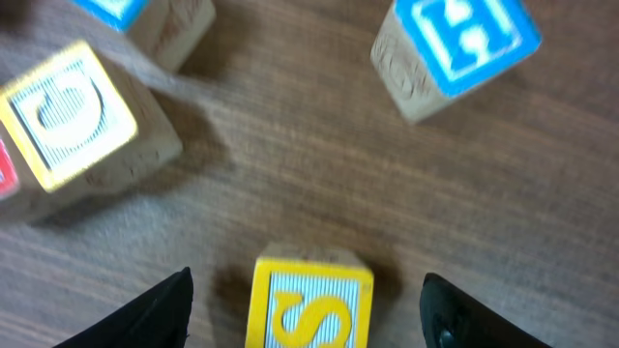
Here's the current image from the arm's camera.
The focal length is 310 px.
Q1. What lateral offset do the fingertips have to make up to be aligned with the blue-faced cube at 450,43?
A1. For the blue-faced cube at 450,43: 3.8 centimeters to the right.

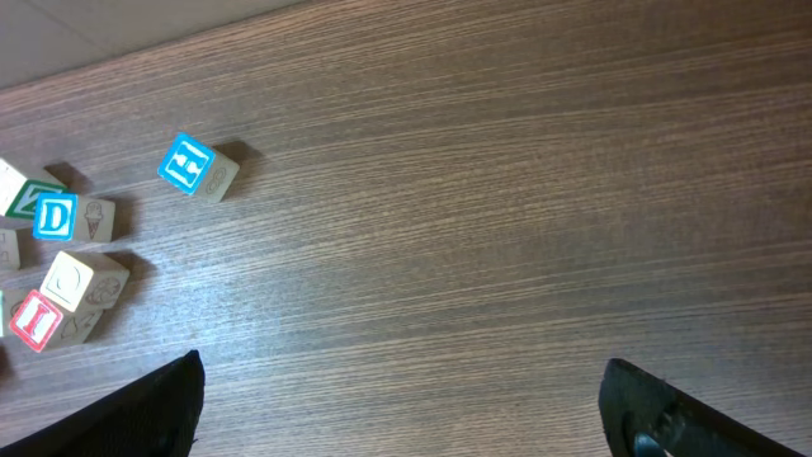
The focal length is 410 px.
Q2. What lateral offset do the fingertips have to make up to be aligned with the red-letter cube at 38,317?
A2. For the red-letter cube at 38,317: 22.8 centimeters to the left.

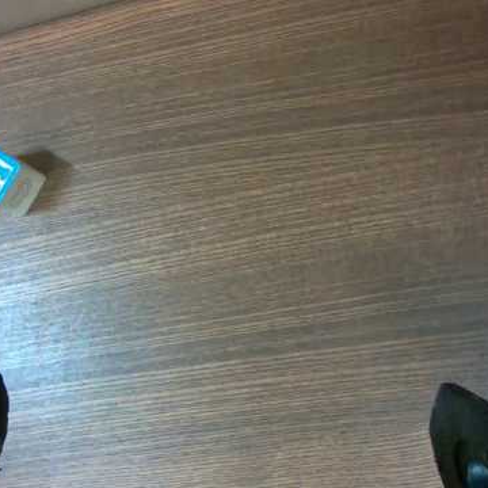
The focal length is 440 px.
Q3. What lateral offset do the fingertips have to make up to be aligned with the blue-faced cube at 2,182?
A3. For the blue-faced cube at 2,182: 12.5 centimeters to the left.

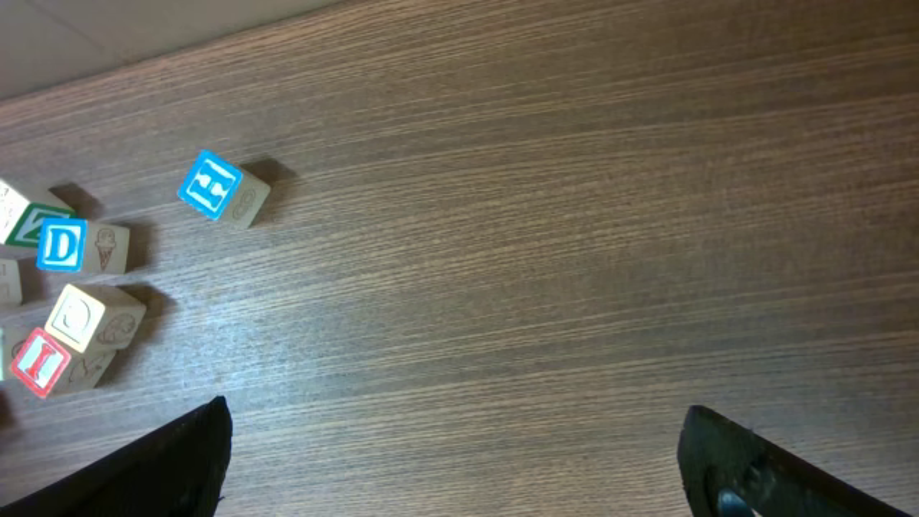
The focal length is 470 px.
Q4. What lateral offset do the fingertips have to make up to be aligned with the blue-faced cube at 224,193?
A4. For the blue-faced cube at 224,193: 12.5 centimeters to the left.

